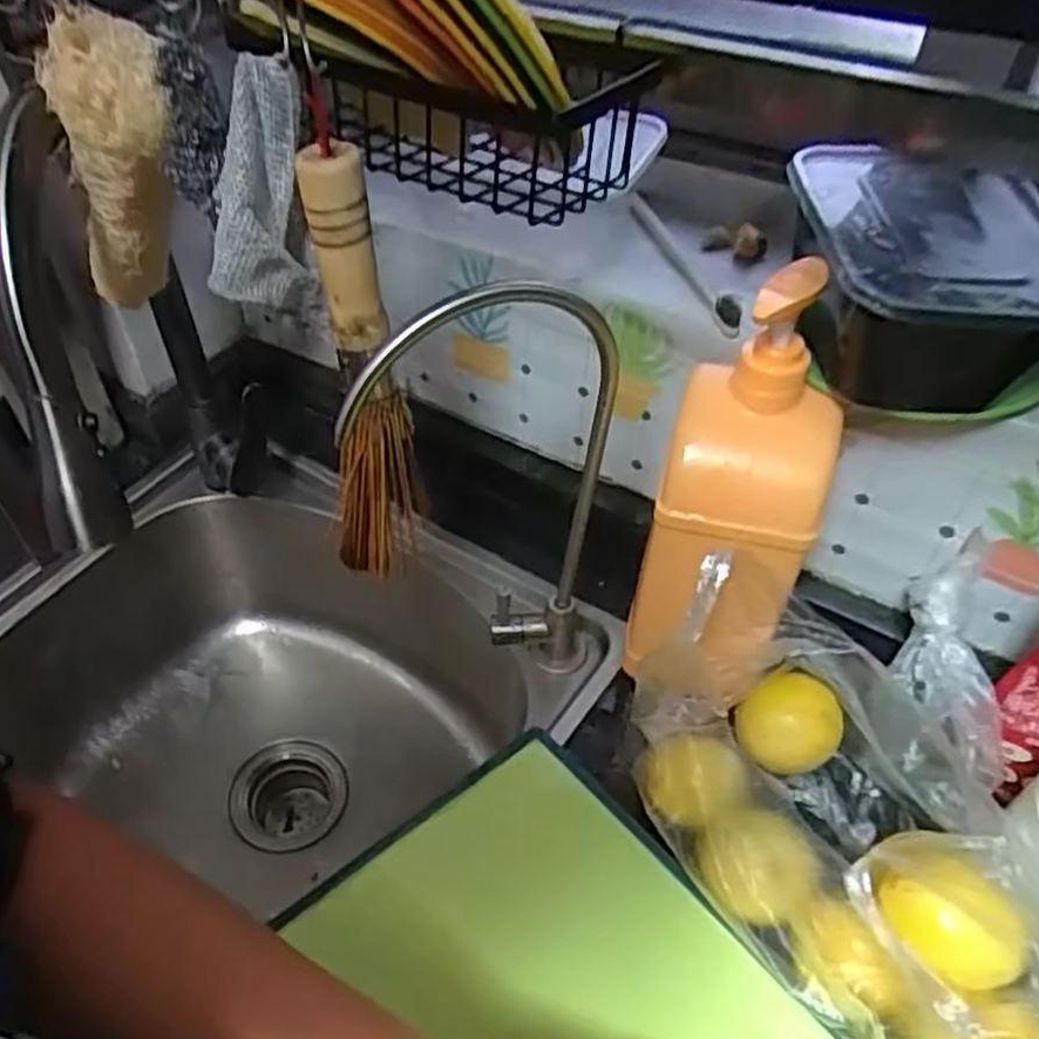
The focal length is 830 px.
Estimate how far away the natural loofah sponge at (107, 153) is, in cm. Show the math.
Edge pixels: (85, 3), (142, 306)
True size parallel to the image plane ≈ 18.0 cm
Size in pixels = √((142 − 85)² + (306 − 3)²) = 308 px
Depth = focal length × true size ÷ size in pixels = 830 × 18.0 ÷ 308 = 48.5 cm
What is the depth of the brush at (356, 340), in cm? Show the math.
Edge pixels: (334, 140), (386, 576)
True size parallel to the image plane ≈ 23.6 cm
Size in pixels = √((386 − 334)² + (576 − 140)²) = 439 px
Depth = focal length × true size ÷ size in pixels = 830 × 23.6 ÷ 439 = 44.6 cm
